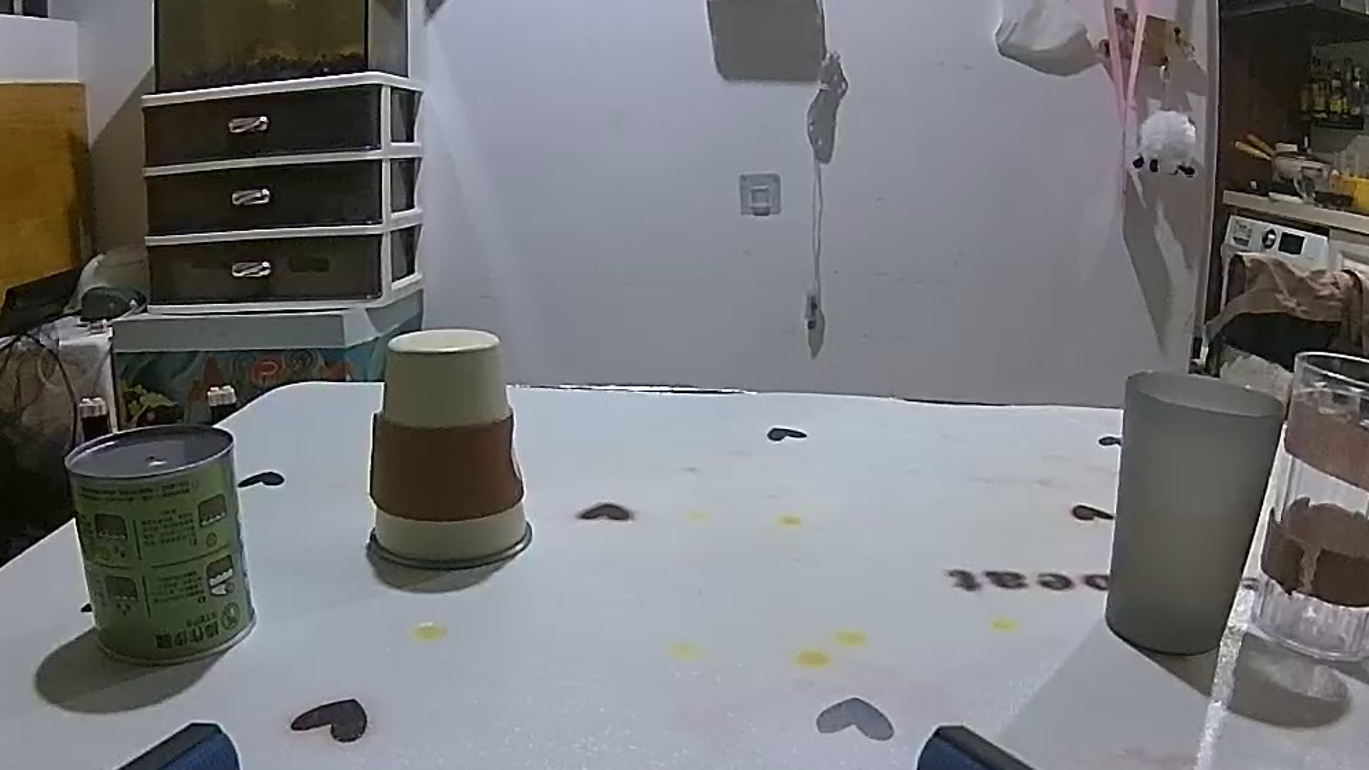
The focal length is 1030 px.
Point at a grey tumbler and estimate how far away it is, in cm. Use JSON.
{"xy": [1182, 510], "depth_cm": 36.9}
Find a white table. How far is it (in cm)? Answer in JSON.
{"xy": [652, 730], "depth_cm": 35.6}
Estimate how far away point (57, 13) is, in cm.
132.1
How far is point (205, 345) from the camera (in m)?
1.166
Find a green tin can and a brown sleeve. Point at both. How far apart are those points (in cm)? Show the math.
Green tin can: pixel (158, 545), depth ≈ 37.9 cm
Brown sleeve: pixel (446, 448), depth ≈ 48.1 cm
Difference in the image plane ≈ 11.1 cm
Depth difference = 48.1 − 37.9 = 10.2 cm
Distance = √(difference in the image plane² + depth difference²) = √(11.1² + 10.2²) = 15.1 cm
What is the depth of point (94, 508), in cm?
37.4
